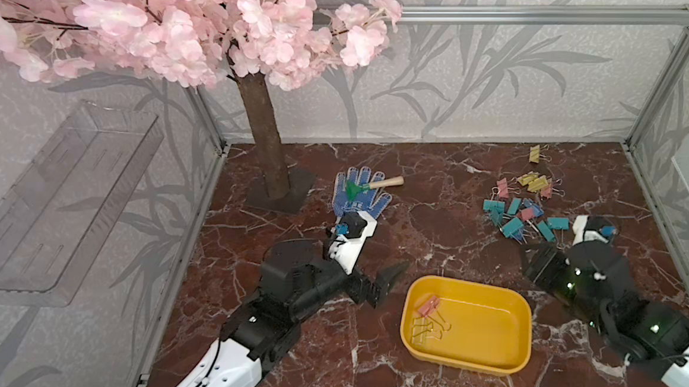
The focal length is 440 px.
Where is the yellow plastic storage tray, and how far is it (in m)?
(493, 325), 0.898 m
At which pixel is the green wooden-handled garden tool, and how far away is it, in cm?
(353, 189), 111.6 cm
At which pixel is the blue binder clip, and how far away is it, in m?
(527, 204), 1.057 m
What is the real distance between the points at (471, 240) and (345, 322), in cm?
34.5
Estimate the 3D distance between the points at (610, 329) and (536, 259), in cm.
15.9
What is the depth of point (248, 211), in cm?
108.3
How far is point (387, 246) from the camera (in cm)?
101.8
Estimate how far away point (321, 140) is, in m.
1.258
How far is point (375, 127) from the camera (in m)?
1.244
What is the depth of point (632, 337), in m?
0.527
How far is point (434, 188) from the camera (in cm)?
113.4
